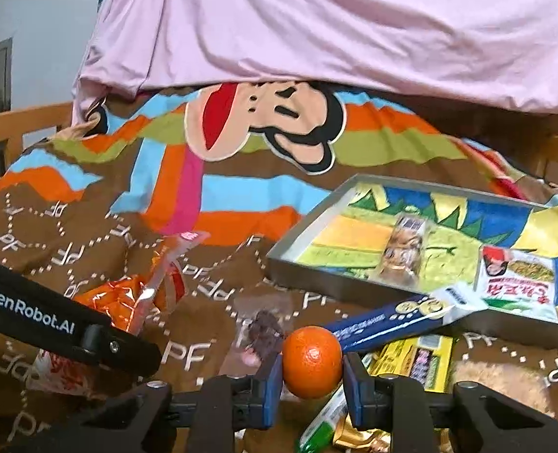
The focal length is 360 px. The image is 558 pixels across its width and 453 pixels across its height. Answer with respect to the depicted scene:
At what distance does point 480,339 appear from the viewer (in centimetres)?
25.8

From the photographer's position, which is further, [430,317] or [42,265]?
[42,265]

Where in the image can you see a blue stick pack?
[400,318]

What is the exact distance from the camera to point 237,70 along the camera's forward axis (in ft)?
2.421

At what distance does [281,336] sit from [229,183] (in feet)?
1.009

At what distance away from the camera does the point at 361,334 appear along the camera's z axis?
0.252m

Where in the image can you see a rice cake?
(497, 381)

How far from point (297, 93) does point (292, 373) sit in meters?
0.638

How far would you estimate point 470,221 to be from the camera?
45.0 centimetres

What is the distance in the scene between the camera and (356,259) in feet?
1.327

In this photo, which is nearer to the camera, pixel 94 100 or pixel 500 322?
pixel 500 322

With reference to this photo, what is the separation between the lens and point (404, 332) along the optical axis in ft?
0.800

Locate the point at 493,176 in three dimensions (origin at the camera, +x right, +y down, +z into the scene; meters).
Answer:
(0.348, -0.093, 0.522)

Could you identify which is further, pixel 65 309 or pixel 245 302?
pixel 245 302

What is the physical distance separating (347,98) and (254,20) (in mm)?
325

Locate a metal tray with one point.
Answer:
[308,273]

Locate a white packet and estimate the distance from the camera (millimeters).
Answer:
(515, 287), 305 millimeters

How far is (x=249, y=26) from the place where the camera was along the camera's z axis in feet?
2.538

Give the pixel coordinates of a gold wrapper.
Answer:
[359, 434]

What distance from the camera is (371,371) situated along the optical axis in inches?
8.75

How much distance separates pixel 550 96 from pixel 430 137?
29.2 centimetres

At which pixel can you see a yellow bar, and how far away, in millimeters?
(420, 361), 220 millimeters

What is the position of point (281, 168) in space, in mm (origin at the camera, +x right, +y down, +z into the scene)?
(4, -89, 551)
